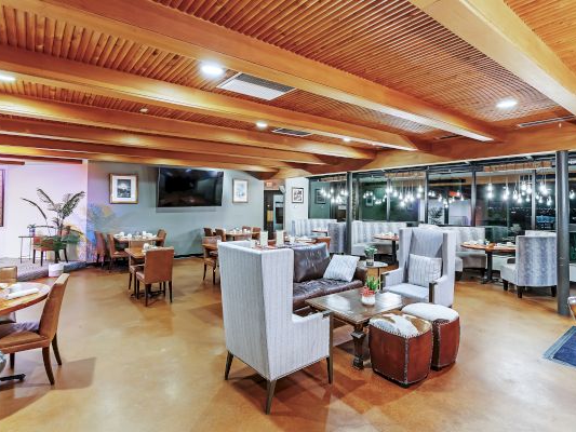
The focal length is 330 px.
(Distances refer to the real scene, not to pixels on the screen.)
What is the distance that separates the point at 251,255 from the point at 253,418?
1212 mm

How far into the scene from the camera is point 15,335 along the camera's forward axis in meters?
2.82

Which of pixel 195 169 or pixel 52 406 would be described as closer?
pixel 52 406

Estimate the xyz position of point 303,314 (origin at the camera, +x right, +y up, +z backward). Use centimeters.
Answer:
(19, -124, -413)

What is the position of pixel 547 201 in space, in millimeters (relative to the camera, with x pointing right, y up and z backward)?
(5704, 320, -7175)

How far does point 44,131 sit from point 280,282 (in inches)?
176

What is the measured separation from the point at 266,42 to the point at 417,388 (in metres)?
3.08

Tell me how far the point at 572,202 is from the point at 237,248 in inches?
302

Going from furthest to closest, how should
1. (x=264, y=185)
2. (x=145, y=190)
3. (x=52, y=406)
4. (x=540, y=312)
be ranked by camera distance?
(x=264, y=185), (x=145, y=190), (x=540, y=312), (x=52, y=406)

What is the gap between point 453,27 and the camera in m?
1.76

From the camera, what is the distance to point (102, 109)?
411 centimetres

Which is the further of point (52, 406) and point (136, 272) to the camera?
point (136, 272)

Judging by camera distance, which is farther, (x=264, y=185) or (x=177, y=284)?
(x=264, y=185)

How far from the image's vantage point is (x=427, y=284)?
14.7 feet

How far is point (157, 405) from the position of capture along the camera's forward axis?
8.56 feet

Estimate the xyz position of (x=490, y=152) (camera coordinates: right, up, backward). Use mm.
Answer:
(3317, 1037, -5363)

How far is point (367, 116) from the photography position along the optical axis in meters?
4.38

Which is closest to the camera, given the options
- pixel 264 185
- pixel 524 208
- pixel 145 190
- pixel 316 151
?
pixel 316 151

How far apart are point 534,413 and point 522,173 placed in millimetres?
6745

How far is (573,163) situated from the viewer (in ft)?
20.8

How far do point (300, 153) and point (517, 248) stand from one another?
4689mm

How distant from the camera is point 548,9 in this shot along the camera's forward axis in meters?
1.91

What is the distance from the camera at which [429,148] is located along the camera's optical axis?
6.23 metres
